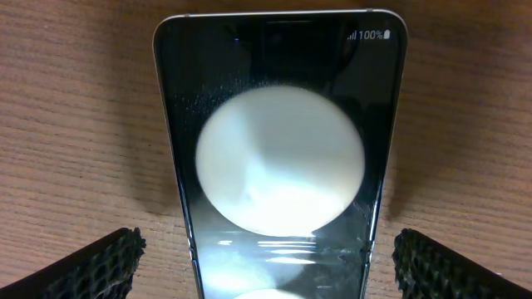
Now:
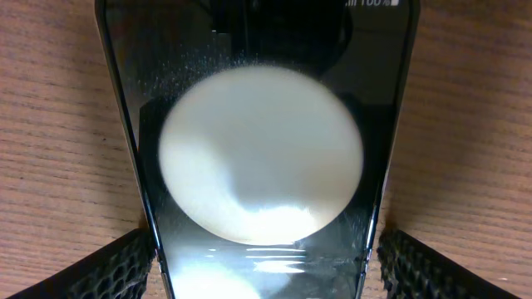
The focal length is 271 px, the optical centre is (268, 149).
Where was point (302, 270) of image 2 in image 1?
[314, 261]
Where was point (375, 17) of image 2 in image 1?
[371, 48]
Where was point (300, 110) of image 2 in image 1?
[312, 121]
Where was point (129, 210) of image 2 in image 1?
[166, 205]
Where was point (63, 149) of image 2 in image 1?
[116, 153]
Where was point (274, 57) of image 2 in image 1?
[291, 79]
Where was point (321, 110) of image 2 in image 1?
[329, 121]
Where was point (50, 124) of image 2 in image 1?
[107, 133]
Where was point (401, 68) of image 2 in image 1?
[395, 87]
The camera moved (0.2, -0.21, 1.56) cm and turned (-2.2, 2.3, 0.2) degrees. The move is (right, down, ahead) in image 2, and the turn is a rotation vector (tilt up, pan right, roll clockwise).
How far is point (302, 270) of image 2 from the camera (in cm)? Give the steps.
Match in image 1: (314, 261)
Lens distortion: small
With the camera's turn undone = (314, 261) rotated by (2.2, -2.3, -0.2) degrees = (303, 248)
Disparity in y = 248 - 270 = -22 px
Pixels from centre = 248 - 149 = 99 px
Depth = (focal length * move down - pixels from centre * move ahead) / disparity = (271 * (-0.21) - 99 * 1.56) / (-22) = (-56.91 - 154.44) / (-22) = -211.35 / (-22) = 9.6 cm
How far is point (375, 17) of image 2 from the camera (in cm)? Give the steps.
Match in image 1: (371, 48)
Lens distortion: small
With the camera's turn undone = (371, 48) rotated by (2.2, -2.3, -0.2) degrees = (360, 37)
Disparity in y = 37 - 17 = 20 px
Pixels from centre = 37 - 149 = -112 px
Depth = (focal length * move down - pixels from centre * move ahead) / disparity = (271 * (-0.21) - (-112) * 1.56) / 20 = (-56.91 - (-174.72)) / 20 = 117.81 / 20 = 5.9 cm
